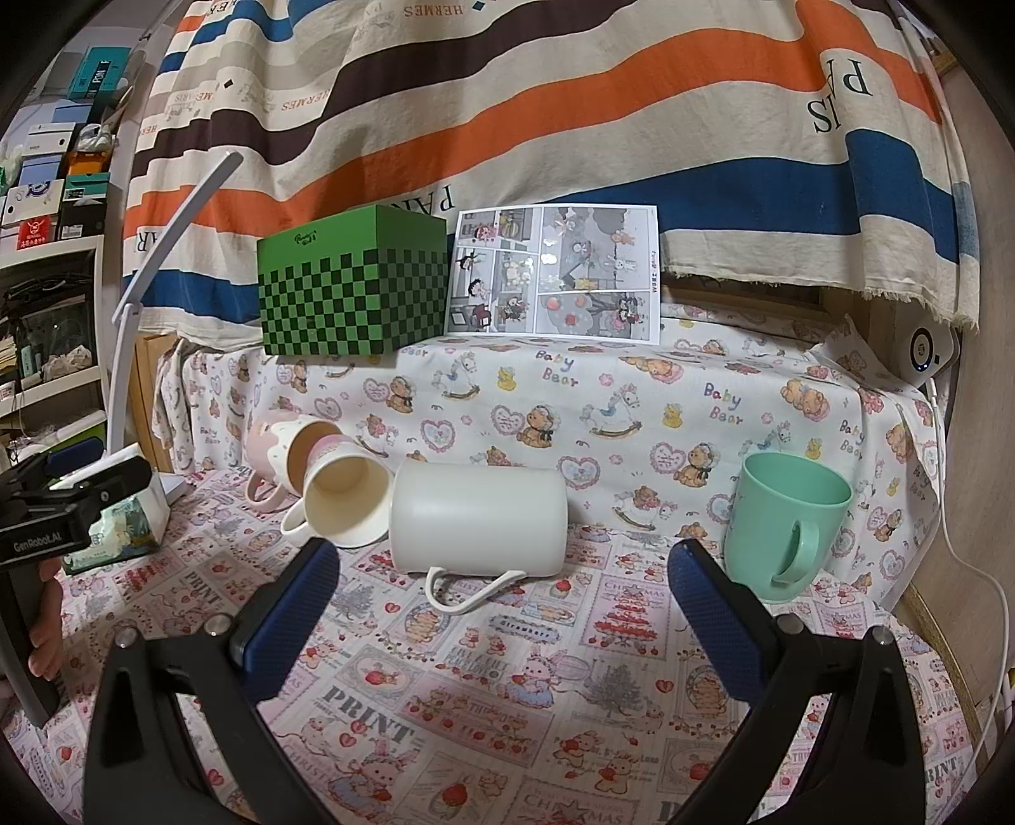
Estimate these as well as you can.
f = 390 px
Operator: Say someone nudges the green cup at <791, 502> straight away from the middle of the picture. Would it slide right or left?
Robot: right
Operator: If the arm adds an item to the right end of the row formed by the plain white cup at <460, 520> and the green cup at <791, 502>, which one does it go next to, the green cup at <791, 502> or the plain white cup at <460, 520>?
Robot: the green cup
